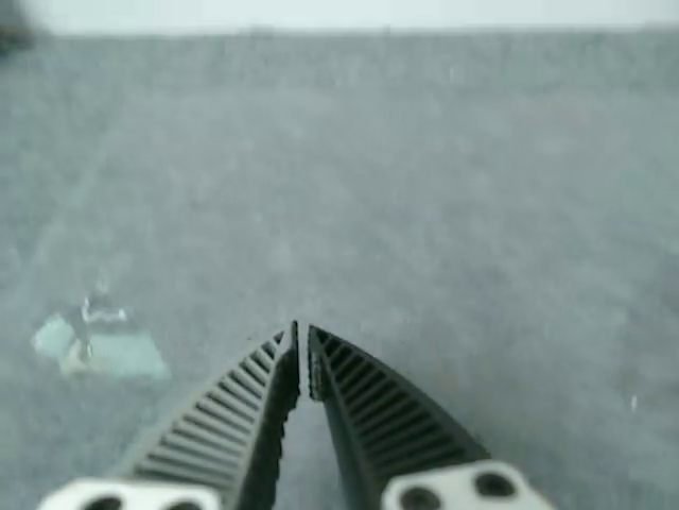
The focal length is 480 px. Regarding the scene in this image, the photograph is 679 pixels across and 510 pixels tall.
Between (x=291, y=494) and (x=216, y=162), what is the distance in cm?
19.7

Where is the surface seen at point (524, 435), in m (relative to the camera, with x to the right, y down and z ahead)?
(0.071, 0.068, 0.183)

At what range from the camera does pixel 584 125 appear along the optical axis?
0.307 m

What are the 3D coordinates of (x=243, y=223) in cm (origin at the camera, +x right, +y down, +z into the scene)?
(-5.1, -1.7, 26.0)

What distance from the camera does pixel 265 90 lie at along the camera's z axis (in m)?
0.346

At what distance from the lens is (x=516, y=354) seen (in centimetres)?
20.5

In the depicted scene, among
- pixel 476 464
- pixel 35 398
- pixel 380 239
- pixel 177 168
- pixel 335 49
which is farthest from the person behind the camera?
pixel 335 49

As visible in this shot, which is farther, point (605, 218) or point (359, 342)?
point (605, 218)

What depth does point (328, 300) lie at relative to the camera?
22.6cm

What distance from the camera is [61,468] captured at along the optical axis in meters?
0.181

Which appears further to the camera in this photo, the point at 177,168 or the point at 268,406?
the point at 177,168

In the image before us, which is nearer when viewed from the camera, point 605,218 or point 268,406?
point 268,406

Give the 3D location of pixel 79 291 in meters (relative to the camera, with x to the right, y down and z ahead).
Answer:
(-0.126, 0.018, 0.234)

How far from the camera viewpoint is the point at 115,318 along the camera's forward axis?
0.223 metres

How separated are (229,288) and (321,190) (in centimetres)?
8.1

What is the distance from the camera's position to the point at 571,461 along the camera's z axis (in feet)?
0.580

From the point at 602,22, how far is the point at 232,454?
461 mm

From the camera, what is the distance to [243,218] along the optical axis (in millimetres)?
263

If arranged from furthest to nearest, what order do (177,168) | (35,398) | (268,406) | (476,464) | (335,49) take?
(335,49), (177,168), (35,398), (268,406), (476,464)

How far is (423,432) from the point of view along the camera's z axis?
0.089m

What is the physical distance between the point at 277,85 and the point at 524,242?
0.210 m

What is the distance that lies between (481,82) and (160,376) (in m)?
0.287

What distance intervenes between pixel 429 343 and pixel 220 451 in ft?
0.455
